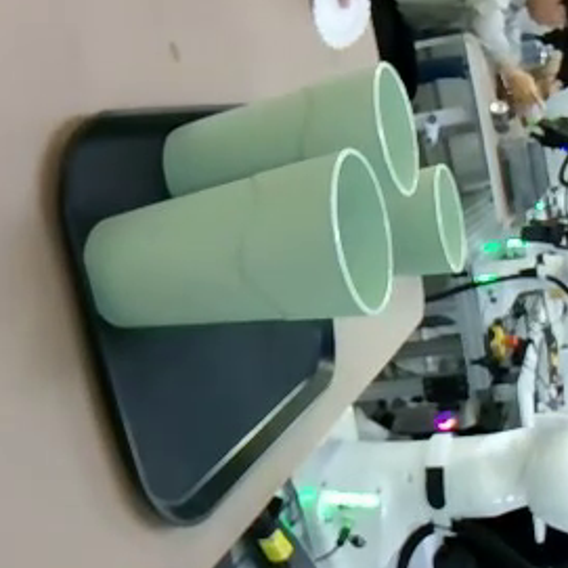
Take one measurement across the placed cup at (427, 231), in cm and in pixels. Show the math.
Actual span: about 7.5 cm
Edges: (420, 176), (434, 274)
Span in the image = sqrt((434 - 420)^2 + (274 - 176)^2) = 99 px
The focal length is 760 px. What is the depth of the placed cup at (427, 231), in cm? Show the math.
Distance from the camera = focal length * actual span / span in the image = 760 * 7.5 / 99 = 57.6 cm
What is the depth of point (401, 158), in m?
0.502
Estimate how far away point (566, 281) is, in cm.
225.4
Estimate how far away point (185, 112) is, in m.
0.514
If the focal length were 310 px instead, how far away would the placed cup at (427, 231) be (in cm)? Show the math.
Distance from the camera = focal length * actual span / span in the image = 310 * 7.5 / 99 = 23.5 cm
